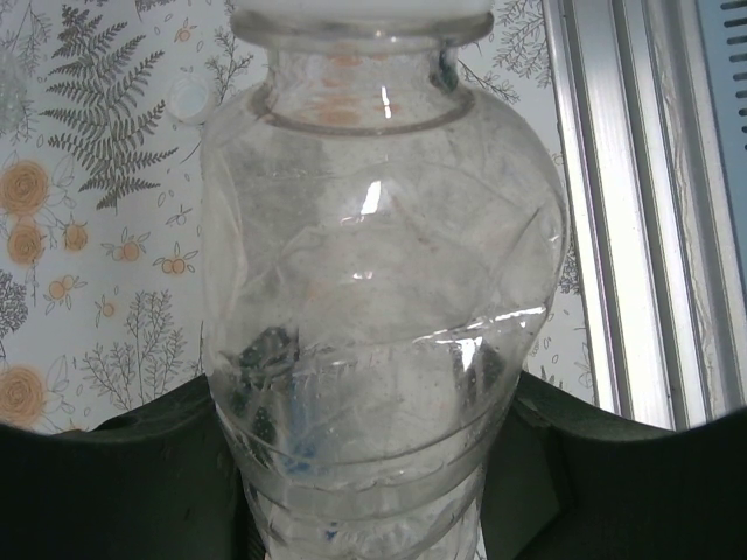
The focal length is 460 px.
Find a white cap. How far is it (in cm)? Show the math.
Pixel: (190, 99)
Edge pixels: (180, 120), (202, 78)
Size in pixels = sqrt((202 - 180)**2 + (120 - 78)**2) = 47 px
Physical size ~ 3.3 cm
Distance = focal length * physical size / size in pixels = 460 * 3.3 / 47 = 32.3 cm
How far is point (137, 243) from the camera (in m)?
0.312
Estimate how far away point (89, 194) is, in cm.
31.9
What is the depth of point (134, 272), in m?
0.310
